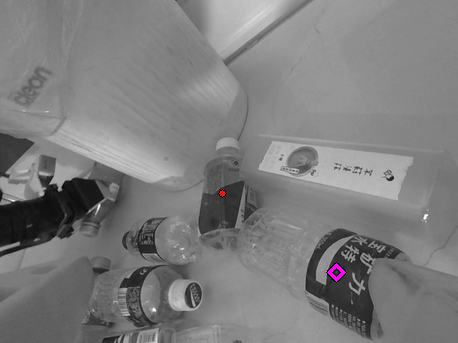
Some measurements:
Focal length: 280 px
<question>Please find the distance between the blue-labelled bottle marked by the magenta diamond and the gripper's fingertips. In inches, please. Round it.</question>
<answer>around 4 inches</answer>
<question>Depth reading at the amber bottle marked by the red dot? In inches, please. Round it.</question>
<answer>around 11 inches</answer>
